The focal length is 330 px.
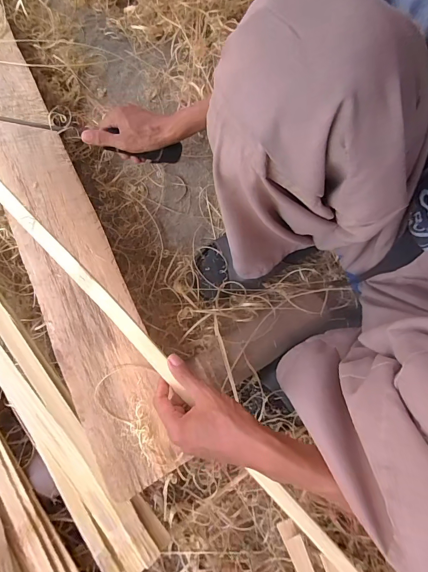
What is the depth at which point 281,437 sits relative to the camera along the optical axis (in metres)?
0.365

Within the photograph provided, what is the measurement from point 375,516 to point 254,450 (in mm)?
148

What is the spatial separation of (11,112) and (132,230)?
0.286m

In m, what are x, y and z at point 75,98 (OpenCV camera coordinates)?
(-0.276, -0.372, 0.577)

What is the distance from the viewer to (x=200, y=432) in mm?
381

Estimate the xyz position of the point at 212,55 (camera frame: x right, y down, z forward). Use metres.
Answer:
(-0.006, -0.429, 0.558)

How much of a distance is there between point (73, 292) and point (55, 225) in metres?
0.107

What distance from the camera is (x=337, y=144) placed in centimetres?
16.7

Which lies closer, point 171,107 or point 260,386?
point 260,386

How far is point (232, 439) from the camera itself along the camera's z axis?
370 mm

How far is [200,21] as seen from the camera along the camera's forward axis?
1.849ft

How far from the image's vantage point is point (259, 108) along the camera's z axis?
163 millimetres

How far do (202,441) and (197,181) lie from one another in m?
0.434

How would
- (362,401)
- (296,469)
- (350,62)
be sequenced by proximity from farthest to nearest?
(296,469), (362,401), (350,62)

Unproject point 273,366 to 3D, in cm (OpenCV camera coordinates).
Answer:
(8.7, 11.8, 57.6)

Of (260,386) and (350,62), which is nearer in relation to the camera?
(350,62)

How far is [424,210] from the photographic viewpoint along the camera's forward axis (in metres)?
0.287

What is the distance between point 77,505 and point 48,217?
40.2cm

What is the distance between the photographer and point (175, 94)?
617 millimetres

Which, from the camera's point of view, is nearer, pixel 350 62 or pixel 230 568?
pixel 350 62

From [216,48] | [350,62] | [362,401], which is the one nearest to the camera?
[350,62]

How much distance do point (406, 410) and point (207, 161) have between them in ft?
1.738

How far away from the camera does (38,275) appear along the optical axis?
467 mm
